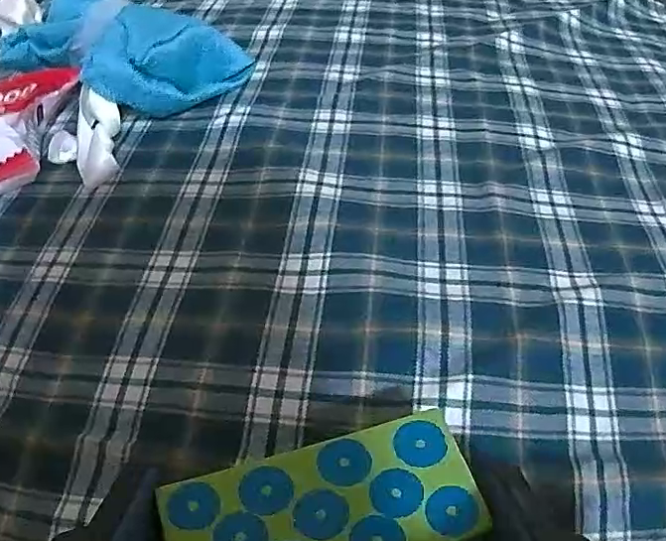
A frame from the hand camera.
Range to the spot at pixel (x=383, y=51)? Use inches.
10.4

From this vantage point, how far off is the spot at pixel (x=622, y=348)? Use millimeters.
150

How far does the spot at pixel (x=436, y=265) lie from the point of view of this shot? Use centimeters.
17.0

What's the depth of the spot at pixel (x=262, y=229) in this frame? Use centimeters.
18.1

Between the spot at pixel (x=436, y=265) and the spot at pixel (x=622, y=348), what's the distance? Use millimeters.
57

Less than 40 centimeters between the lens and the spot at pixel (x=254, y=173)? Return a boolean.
true

